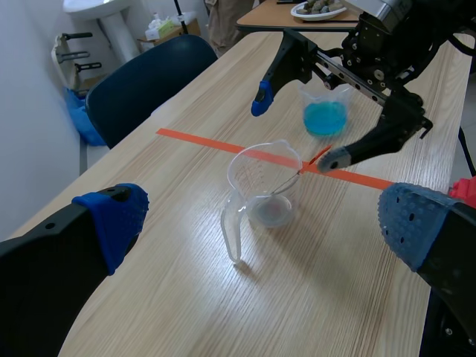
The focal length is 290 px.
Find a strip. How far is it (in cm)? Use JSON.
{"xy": [364, 180], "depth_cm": 43.0}
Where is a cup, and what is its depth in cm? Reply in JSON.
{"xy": [263, 180], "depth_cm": 43.4}
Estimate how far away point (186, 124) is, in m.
0.631
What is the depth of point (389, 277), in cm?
32.8
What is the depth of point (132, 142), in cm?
62.5
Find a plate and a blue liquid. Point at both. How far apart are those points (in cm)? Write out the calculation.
Plate: pixel (320, 16), depth ≈ 86.0 cm
Blue liquid: pixel (326, 117), depth ≈ 48.9 cm
Gap across the image ≈ 39.7 cm
Depth gap = 86.0 − 48.9 = 37.1 cm
Straight-line distance = √(gap across the image² + depth gap²) = √(39.7² + 37.1²) = 54.3 cm
